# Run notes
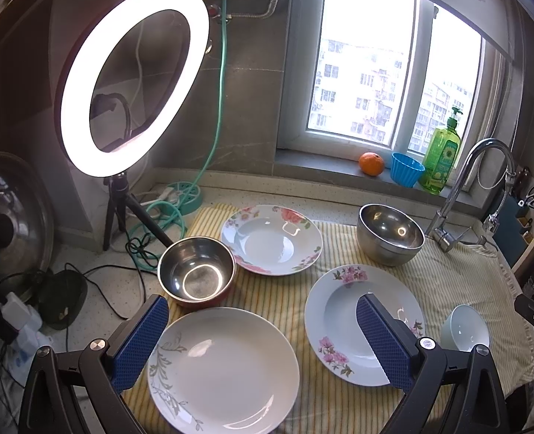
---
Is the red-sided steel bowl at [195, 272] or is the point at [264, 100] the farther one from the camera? The point at [264, 100]
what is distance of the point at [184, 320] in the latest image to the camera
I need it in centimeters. 26 cm
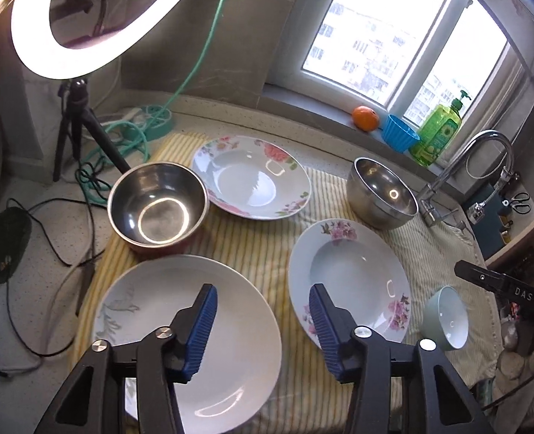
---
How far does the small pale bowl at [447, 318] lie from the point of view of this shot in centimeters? 27 cm
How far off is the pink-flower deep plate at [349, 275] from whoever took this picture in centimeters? 29 cm
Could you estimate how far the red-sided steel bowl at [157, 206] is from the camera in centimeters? 25 cm
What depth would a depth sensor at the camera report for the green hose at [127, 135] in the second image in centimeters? 36 cm
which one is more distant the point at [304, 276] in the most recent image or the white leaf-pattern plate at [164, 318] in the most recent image The point at [304, 276] in the most recent image
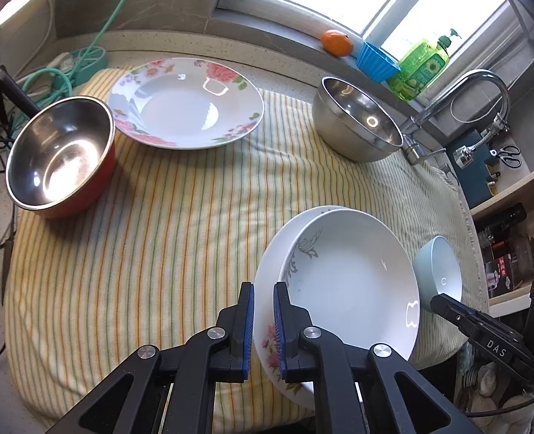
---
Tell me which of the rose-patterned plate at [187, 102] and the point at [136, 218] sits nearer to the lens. The point at [136, 218]
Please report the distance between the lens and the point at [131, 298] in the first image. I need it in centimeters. 33 cm
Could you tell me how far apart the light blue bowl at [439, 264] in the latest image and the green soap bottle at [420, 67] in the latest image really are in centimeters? 49 cm
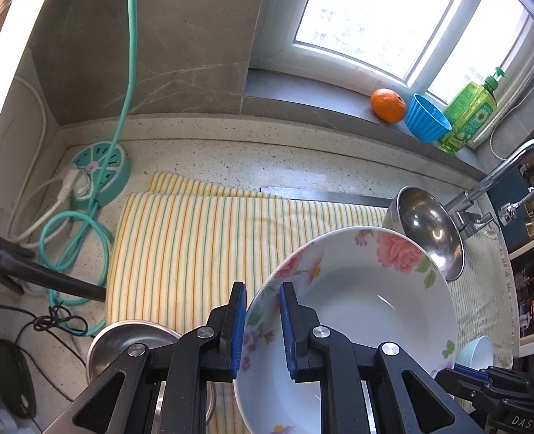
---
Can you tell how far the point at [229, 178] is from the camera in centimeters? 34 cm
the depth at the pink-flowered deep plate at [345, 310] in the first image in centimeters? 31 cm
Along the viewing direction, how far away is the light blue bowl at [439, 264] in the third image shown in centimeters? 26 cm
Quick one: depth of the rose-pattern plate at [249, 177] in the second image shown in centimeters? 35 cm
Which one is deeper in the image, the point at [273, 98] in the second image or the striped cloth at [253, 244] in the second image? The point at [273, 98] in the second image
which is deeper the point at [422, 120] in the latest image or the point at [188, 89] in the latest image The point at [422, 120] in the latest image
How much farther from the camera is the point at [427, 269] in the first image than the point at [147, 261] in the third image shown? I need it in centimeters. 23 cm
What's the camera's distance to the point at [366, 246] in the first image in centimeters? 38 cm
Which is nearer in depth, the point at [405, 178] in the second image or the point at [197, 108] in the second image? The point at [197, 108] in the second image
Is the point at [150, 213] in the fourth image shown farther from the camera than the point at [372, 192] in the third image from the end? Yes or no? No
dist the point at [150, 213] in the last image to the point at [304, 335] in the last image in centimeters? 23 cm
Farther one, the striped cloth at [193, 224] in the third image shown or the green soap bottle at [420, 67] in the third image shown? The green soap bottle
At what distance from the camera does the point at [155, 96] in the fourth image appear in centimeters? 29 cm
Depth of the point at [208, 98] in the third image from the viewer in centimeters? 26 cm
